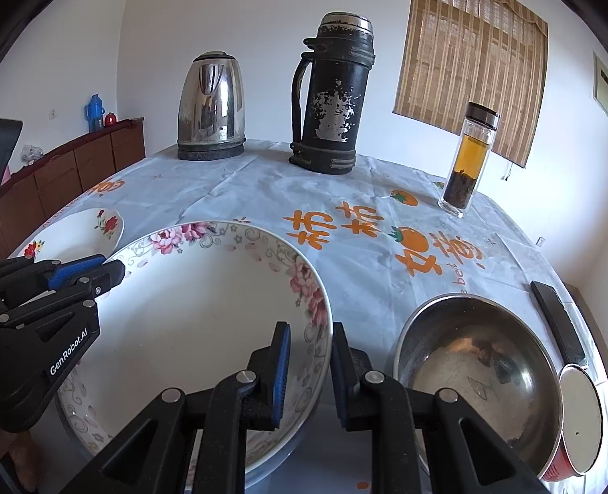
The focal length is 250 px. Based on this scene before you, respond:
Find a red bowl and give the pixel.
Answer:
[552, 471]

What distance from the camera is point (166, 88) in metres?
1.550

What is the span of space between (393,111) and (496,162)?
883mm

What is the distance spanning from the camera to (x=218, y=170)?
41.8cm

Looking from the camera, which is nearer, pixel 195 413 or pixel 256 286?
pixel 195 413

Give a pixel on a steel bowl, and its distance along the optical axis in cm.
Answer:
[476, 371], 11.1 cm

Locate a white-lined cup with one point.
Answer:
(580, 415)

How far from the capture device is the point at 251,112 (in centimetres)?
160.6

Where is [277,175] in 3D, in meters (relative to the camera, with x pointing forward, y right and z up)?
(0.412, -0.046, 0.123)

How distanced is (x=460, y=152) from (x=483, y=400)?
41.3cm

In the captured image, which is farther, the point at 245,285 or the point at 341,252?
the point at 341,252

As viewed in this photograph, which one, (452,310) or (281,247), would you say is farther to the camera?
(281,247)

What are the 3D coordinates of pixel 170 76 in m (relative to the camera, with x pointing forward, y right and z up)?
(1.484, -1.119, 1.472)

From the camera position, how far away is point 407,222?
0.334 m

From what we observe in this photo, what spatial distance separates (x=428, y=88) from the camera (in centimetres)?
127.5

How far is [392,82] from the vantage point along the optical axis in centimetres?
131.1

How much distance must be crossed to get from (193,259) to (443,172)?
1.864 meters

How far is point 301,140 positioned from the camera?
459 millimetres

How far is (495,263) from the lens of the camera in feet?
0.937

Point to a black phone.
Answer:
(556,318)

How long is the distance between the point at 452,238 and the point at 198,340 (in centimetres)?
34.7
